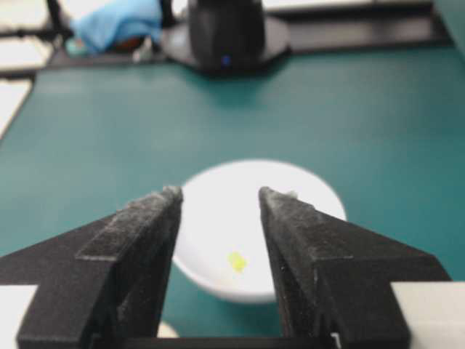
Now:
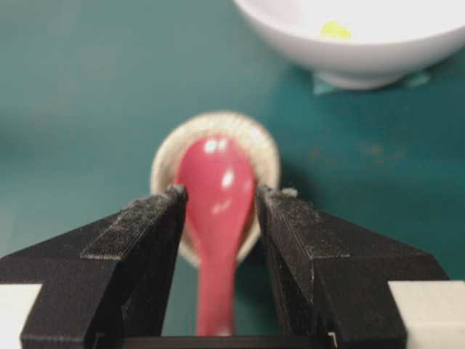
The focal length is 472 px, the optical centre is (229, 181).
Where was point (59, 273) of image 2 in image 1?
on the gripper
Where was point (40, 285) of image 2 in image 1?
on the gripper
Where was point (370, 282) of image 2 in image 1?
on the gripper
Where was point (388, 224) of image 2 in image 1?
out of view
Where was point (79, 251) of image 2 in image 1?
on the gripper
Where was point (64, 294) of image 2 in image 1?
on the gripper
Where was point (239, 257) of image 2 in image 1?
out of view
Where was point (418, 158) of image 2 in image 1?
out of view
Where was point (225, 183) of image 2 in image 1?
out of view
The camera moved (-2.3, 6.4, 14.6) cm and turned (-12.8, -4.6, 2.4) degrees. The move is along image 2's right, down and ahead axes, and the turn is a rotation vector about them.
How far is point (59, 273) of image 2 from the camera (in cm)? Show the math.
In image 1: it moves with the camera, so can't triangulate
Estimated depth ≈ 8.8 cm
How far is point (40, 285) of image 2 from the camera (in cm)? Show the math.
In image 1: it moves with the camera, so can't triangulate
Estimated depth ≈ 8.5 cm
